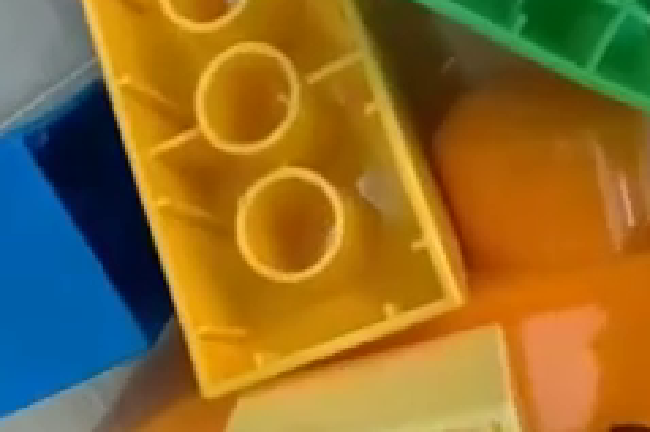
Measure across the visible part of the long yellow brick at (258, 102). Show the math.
True span: about 3.0 cm
Edge pixels: (125, 150), (375, 60)
Span in the image = sqrt((375 - 125)^2 + (150 - 60)^2) = 266 px
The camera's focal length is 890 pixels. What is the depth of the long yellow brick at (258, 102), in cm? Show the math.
Depth = focal length * true span / span in the image = 890 * 3.0 / 266 = 10.0 cm
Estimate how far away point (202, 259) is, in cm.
10.5
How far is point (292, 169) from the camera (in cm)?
10.1
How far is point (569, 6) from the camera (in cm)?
8.8
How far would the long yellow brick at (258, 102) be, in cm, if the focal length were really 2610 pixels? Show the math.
Depth = focal length * true span / span in the image = 2610 * 3.0 / 266 = 29.4 cm
